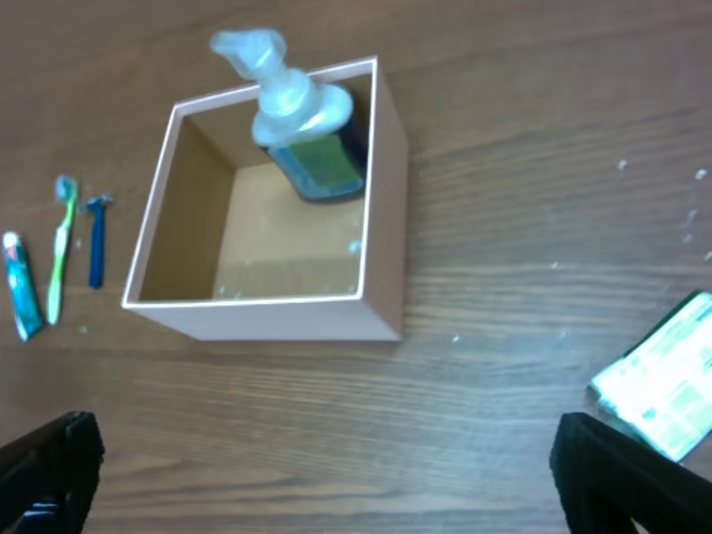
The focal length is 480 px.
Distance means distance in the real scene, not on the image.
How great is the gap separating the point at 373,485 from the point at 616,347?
7.38 inches

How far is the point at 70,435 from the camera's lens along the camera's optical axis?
8.3cm

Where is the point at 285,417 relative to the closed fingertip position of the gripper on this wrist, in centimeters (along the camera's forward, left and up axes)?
(28.3, 4.9, -8.5)

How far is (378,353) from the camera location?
0.38m

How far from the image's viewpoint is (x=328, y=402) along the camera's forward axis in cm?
37.2

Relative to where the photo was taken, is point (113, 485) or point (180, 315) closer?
point (180, 315)

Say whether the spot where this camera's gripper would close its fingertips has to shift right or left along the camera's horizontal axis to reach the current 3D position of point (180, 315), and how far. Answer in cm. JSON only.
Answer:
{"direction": "left", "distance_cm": 12.1}

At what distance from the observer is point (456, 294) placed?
0.37m

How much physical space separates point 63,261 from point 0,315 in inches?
4.19

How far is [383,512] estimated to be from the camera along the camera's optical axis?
0.33 m

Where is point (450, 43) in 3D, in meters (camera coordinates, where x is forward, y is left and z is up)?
(0.473, -0.091, 0.217)

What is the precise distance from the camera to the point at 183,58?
613 mm

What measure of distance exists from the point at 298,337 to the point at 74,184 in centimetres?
39.1

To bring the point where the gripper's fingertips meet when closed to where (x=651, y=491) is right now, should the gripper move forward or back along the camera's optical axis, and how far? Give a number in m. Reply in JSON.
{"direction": "back", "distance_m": 0.025}

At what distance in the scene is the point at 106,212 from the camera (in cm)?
54.3

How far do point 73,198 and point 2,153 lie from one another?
22.9 cm

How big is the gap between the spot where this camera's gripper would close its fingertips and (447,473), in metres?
0.26

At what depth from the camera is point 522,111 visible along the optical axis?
41.8cm

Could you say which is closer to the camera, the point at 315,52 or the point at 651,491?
the point at 651,491

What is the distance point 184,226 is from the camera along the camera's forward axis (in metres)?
0.41

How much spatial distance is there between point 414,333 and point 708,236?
0.20 meters

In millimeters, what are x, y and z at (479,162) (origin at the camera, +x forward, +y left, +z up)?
(412, -103, 88)

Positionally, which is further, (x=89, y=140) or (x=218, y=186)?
(x=89, y=140)

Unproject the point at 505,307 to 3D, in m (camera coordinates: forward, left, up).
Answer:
(0.358, -0.107, -0.030)

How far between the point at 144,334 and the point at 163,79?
351mm

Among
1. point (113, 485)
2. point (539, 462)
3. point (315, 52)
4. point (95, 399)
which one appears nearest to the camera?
point (539, 462)

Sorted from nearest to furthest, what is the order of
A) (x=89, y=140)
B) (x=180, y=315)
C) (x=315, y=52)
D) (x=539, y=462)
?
(x=539, y=462)
(x=180, y=315)
(x=315, y=52)
(x=89, y=140)
